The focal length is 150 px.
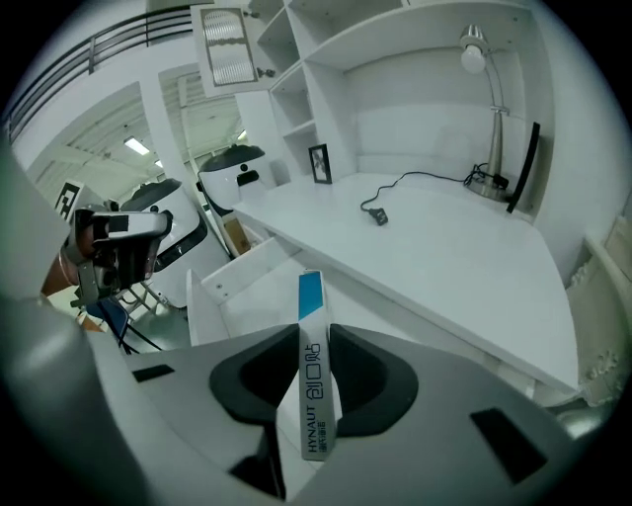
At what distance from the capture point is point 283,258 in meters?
0.423

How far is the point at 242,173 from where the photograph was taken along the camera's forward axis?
2.923 ft

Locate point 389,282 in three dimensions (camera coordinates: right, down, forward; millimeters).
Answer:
(83, 32, 154)

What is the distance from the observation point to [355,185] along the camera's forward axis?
48.3 cm

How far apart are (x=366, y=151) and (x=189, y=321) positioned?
847 mm

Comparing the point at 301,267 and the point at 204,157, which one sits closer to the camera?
the point at 301,267

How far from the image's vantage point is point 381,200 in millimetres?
336

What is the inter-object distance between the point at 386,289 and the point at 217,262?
4.028ft

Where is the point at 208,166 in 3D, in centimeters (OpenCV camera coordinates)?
(-72.4, -59.2, 80.4)

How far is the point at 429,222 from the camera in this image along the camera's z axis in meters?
0.223

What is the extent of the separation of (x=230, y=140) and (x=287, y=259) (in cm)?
603.5

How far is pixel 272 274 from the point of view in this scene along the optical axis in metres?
0.393

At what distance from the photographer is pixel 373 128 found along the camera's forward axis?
0.517 metres

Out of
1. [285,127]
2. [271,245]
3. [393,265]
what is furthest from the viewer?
[285,127]

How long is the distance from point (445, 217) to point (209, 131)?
5585 millimetres

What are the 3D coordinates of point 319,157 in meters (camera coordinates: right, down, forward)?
(0.017, -0.372, 0.522)

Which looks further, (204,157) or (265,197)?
(204,157)

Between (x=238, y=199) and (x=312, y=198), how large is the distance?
755 millimetres

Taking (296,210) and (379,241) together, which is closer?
(379,241)

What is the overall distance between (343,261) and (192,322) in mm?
241

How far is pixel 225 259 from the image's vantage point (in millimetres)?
1154

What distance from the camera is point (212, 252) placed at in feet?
3.290

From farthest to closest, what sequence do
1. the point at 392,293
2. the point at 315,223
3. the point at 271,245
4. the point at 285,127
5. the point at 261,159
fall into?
the point at 261,159 → the point at 285,127 → the point at 271,245 → the point at 315,223 → the point at 392,293
